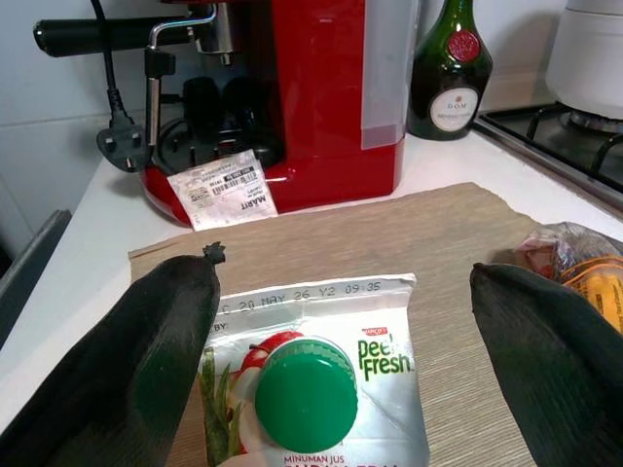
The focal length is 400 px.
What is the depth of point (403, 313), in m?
0.13
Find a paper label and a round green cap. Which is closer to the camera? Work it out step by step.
Paper label: pixel (224, 192), depth ≈ 33.9 cm
Round green cap: pixel (306, 394), depth ≈ 10.9 cm
Compare the depths: 10.9 < 33.9
Closer to the camera: round green cap
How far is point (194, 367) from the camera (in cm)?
8.7
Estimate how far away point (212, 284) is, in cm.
9.9
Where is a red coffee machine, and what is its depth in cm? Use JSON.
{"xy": [316, 104], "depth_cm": 32.5}
